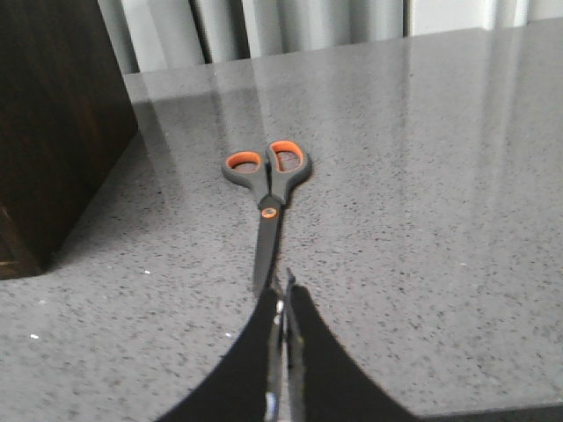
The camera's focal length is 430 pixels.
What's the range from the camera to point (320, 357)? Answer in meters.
around 0.079 meters

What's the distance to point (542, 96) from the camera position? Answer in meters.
around 0.449 meters

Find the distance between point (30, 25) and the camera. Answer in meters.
around 0.306 meters

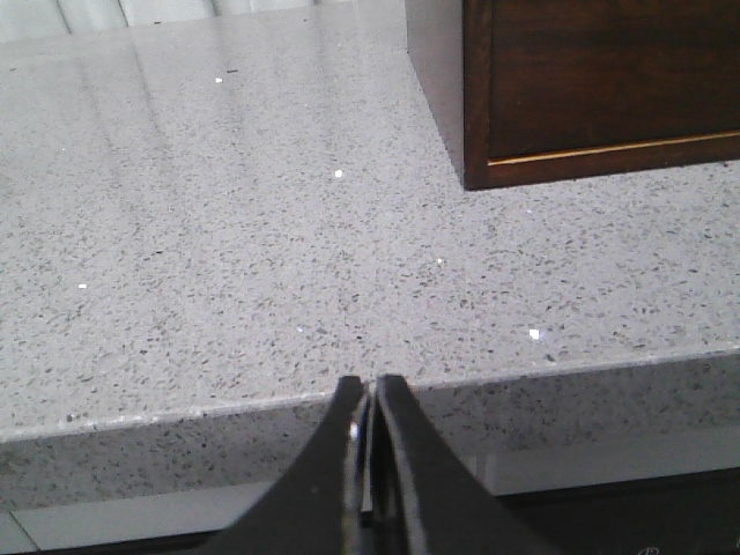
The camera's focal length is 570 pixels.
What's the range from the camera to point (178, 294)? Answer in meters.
around 0.243 meters

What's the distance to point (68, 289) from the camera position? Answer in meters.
around 0.256 meters

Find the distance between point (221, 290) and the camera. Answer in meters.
around 0.241 meters

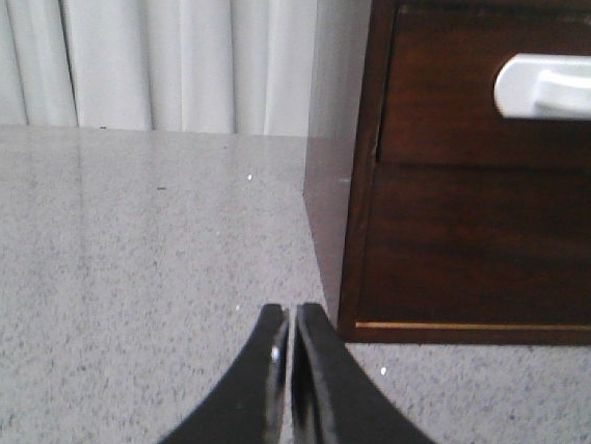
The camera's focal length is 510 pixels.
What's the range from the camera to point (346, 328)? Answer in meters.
around 0.322 meters

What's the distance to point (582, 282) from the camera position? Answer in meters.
around 0.315 meters

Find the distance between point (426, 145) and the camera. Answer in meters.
around 0.277 meters

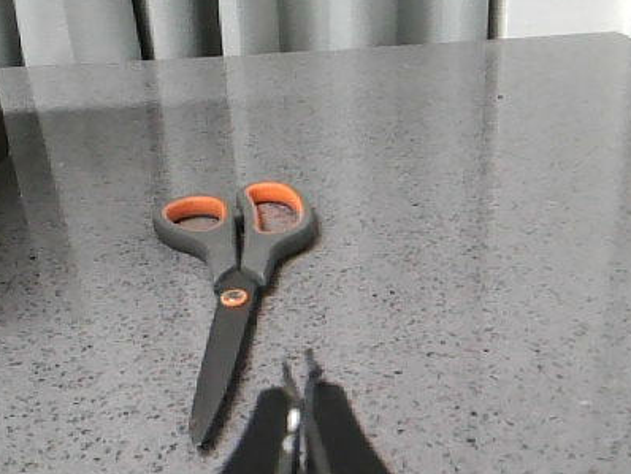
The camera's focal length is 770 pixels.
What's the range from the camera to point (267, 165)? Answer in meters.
around 0.463 meters

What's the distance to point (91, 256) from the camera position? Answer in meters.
around 0.363 meters

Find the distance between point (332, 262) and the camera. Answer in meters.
around 0.348 meters

